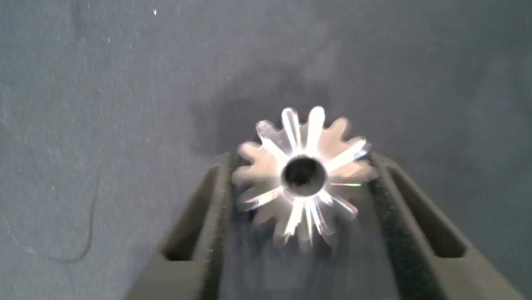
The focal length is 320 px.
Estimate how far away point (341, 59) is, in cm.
13.8
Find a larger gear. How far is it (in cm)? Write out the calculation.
Location: (306, 176)
Opposite edges: (261, 224), (347, 121)
Apparent size = sqrt((347 - 261)^2 + (224 - 121)^2) = 134 px
True size ≈ 4.6 cm
Depth = focal length * true size / apparent size = 320 * 4.6 / 134 = 11.0 cm
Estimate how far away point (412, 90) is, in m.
0.141
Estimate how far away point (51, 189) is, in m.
0.147
